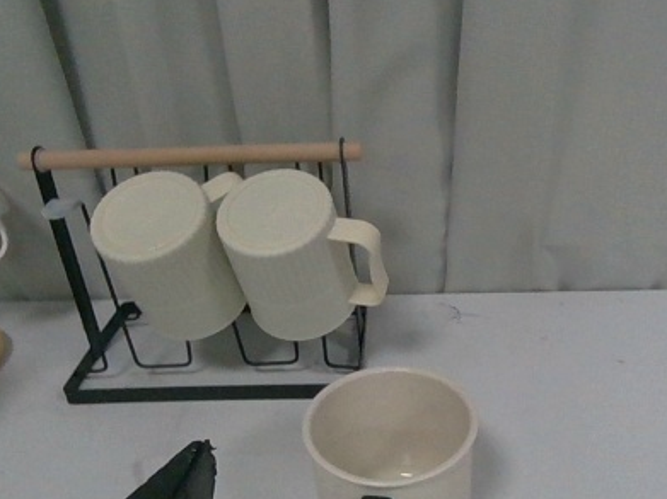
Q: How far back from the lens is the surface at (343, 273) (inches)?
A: I'd estimate 18.1 in.
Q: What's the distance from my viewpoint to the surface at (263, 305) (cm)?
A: Looks like 45.7 cm.
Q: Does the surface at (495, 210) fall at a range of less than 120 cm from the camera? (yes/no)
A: yes
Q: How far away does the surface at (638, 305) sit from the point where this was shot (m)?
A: Maybe 0.578 m.
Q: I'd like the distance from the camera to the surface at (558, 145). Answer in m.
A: I'd estimate 0.520 m.
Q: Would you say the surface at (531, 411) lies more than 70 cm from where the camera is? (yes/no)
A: no
